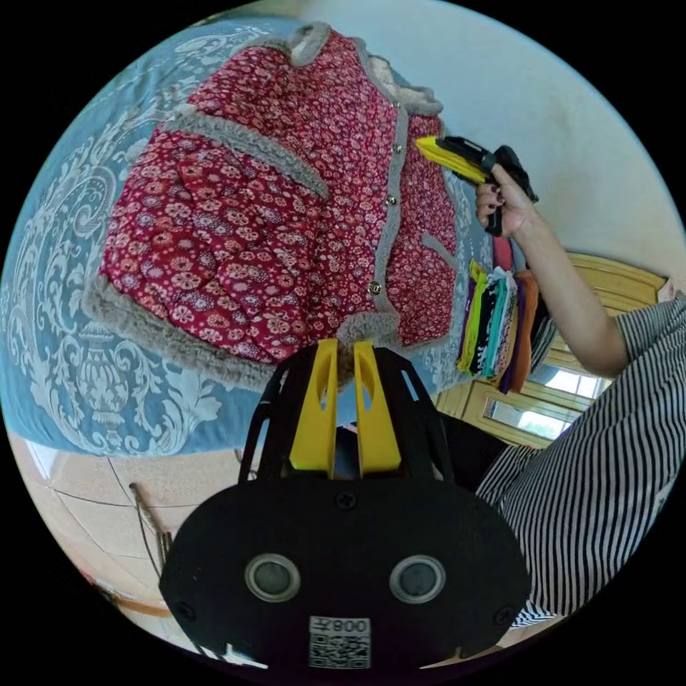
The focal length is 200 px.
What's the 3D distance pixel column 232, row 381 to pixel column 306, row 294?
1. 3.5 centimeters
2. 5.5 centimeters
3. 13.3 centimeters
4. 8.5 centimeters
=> 4. 8.5 centimeters
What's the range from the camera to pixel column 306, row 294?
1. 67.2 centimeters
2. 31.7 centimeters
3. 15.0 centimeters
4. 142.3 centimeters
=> 3. 15.0 centimeters
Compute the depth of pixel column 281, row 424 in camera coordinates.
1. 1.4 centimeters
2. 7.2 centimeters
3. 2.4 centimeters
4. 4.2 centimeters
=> 2. 7.2 centimeters
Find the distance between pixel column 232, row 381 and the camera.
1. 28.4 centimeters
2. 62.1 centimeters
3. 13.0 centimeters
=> 3. 13.0 centimeters
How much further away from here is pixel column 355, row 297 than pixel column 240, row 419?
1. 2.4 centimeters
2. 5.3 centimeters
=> 2. 5.3 centimeters
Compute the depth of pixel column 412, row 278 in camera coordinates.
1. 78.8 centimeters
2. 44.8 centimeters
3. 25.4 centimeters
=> 3. 25.4 centimeters
